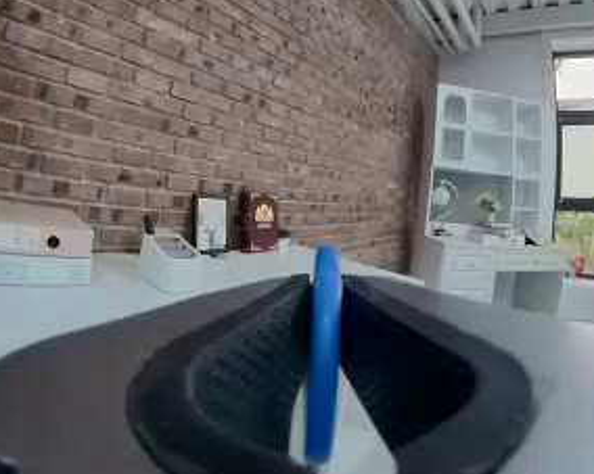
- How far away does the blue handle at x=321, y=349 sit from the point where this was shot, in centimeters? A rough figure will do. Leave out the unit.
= 10
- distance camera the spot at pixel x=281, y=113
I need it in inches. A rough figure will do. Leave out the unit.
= 51
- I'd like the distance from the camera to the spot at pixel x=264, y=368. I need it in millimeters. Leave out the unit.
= 91
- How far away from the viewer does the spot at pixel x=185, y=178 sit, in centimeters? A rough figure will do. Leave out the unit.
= 104
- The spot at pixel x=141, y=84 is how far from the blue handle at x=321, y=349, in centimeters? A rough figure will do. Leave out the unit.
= 99
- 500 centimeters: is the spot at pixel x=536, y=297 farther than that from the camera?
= nope
